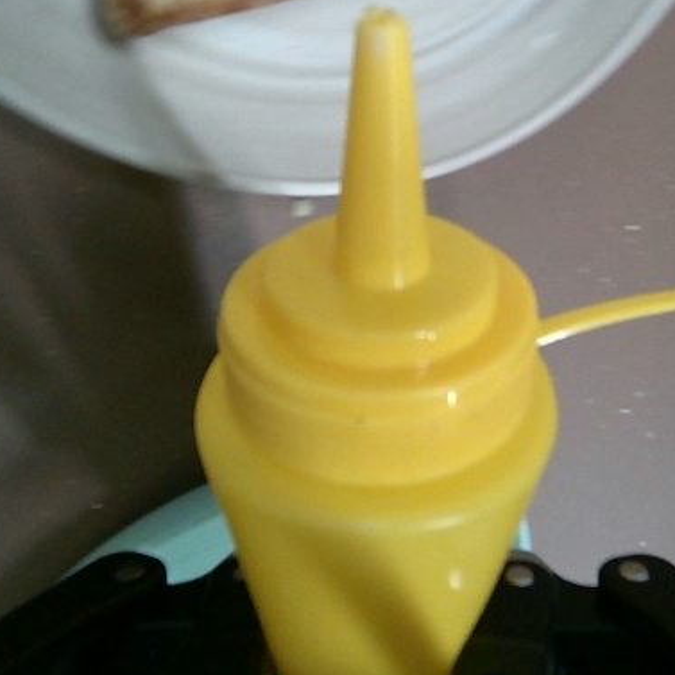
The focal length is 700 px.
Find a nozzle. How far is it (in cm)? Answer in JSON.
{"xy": [380, 68], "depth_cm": 7.5}
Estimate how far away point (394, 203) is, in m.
0.079
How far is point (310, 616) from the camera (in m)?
0.086
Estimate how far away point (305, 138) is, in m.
0.157
